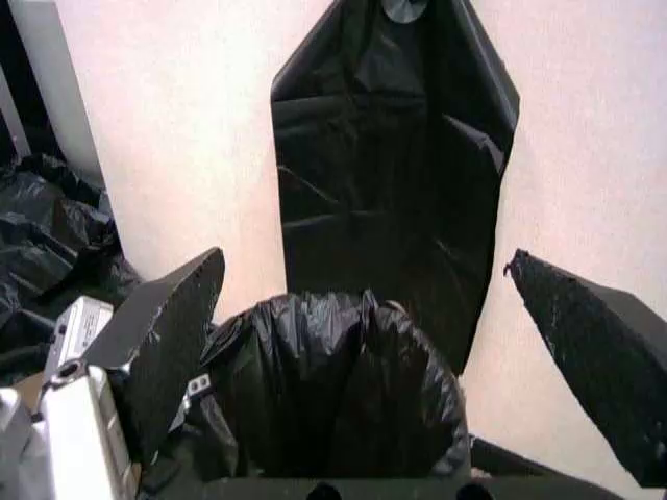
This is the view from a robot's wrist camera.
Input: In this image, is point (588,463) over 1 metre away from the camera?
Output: no
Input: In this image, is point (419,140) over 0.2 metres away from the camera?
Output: yes
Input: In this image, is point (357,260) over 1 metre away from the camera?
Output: no
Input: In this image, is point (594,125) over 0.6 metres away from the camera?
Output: no
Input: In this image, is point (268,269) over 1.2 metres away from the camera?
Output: no
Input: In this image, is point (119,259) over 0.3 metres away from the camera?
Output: yes
